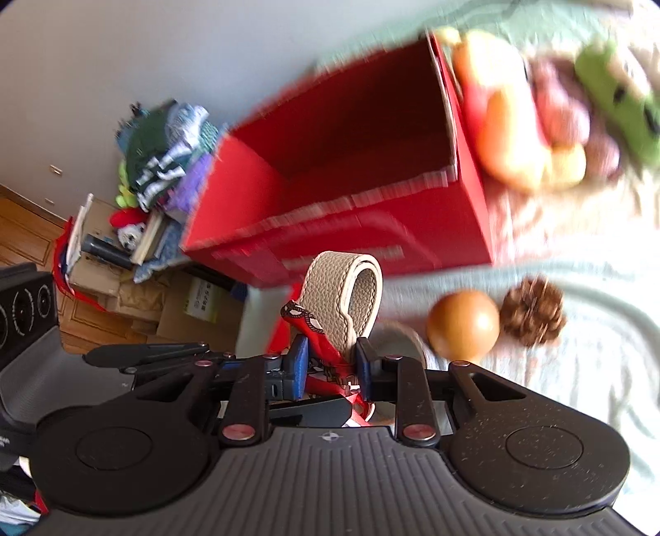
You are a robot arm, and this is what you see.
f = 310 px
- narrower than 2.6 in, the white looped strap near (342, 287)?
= Yes
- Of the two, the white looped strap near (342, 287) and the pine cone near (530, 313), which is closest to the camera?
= white looped strap
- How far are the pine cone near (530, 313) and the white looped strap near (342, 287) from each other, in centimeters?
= 13.7
